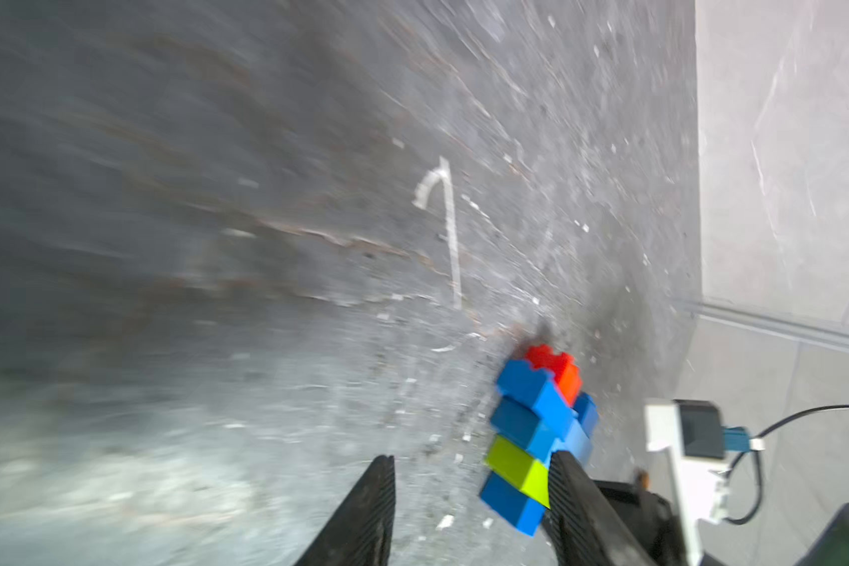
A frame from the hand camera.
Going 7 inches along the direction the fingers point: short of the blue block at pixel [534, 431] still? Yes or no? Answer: No
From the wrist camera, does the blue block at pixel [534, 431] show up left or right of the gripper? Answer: Right
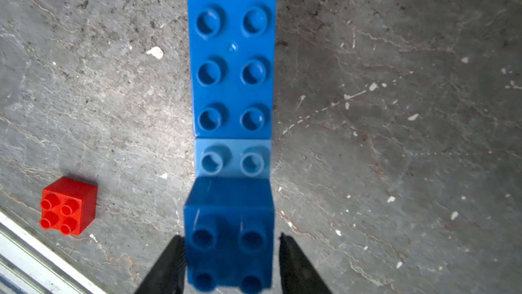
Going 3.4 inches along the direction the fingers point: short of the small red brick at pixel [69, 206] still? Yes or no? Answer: No
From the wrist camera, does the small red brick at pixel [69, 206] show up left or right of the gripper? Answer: Left
